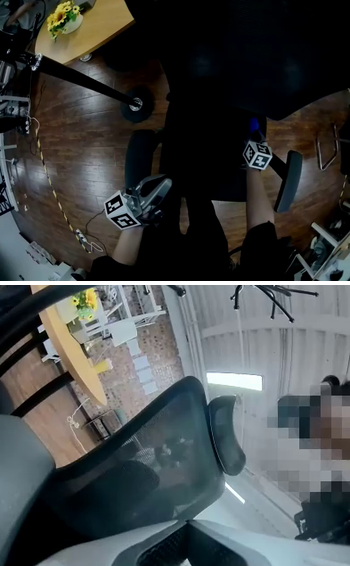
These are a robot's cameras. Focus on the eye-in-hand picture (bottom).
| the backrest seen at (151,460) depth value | 0.346 metres |
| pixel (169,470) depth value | 0.382 metres |
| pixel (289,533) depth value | 1.824 metres |
